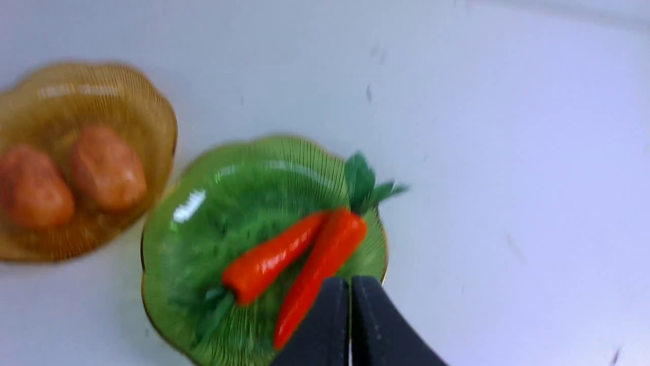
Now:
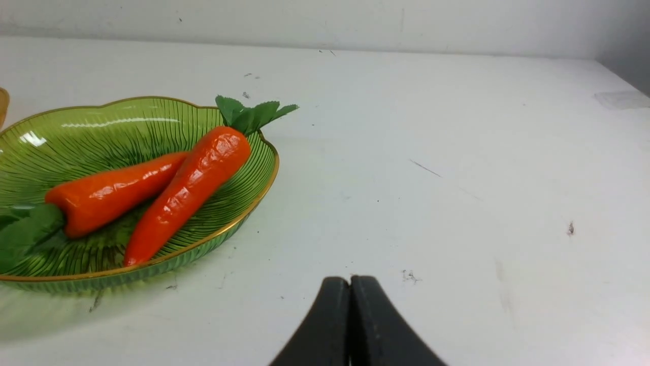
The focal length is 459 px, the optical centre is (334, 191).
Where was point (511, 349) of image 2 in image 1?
out of view
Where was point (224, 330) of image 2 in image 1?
out of view
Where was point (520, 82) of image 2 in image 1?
[633, 142]
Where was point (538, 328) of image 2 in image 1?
out of view
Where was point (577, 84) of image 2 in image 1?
out of view
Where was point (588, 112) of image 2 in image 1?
out of view
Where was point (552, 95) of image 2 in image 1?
out of view
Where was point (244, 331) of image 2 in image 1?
out of view
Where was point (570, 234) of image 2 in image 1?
out of view
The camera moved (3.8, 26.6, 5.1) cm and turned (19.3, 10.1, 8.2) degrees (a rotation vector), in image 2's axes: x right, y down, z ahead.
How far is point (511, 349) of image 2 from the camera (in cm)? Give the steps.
In image 1: out of view, so can't triangulate
Depth ≈ 28.1 cm
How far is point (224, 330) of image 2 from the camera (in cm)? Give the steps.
In image 1: out of view, so can't triangulate
Depth ≈ 28.2 cm
